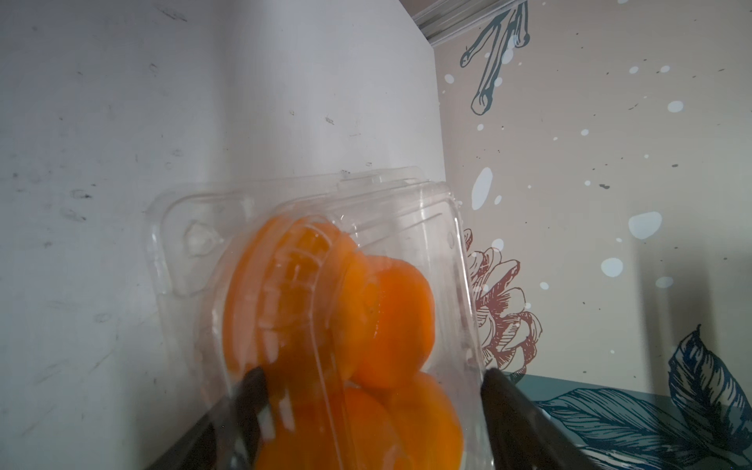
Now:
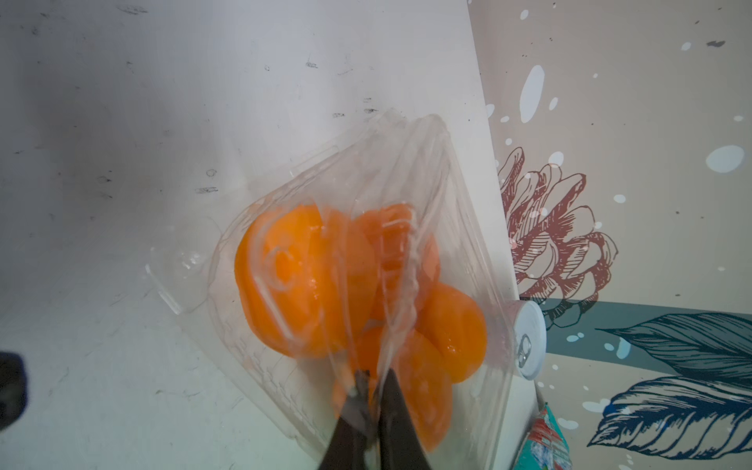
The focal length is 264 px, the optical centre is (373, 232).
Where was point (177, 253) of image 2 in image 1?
[157, 301]
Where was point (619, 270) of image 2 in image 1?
[543, 348]
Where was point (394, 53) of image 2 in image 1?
[391, 129]
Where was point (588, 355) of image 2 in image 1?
hidden
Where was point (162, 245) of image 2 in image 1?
[140, 289]
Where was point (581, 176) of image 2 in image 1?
[516, 262]
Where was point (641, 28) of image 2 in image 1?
[560, 162]
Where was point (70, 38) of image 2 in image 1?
[90, 16]
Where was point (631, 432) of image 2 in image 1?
out of view
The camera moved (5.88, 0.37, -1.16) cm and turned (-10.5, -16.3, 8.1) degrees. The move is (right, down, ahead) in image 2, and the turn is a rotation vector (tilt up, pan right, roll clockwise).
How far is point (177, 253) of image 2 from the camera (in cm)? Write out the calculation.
In image 1: (157, 301)
Lens distortion: small
Corrected for the turn = (157, 301) rotated by (10.5, 16.3, -8.1) degrees = (272, 264)
Disparity in x = 272 - 177 = 95 px
Pixels from centre = 272 - 373 = -101 px
Depth = (focal length · move right - pixels from centre · move ahead) / disparity = (264 · 5.88 - (-101) · (-1.16)) / 95 = (1552.32 - 117.16) / 95 = 1435.16 / 95 = 15.1 cm
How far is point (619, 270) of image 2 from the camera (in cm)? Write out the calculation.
In image 1: (543, 348)
Lens distortion: small
Corrected for the turn = (543, 348) rotated by (10.5, 16.3, -8.1) degrees = (676, 282)
Disparity in x = 676 - 619 = 57 px
Pixels from centre = 676 - 373 = 303 px
Depth = (focal length · move right - pixels from centre · move ahead) / disparity = (264 · 5.88 - 303 · (-1.16)) / 57 = (1552.32 - (-351.48)) / 57 = 1903.8 / 57 = 33.4 cm
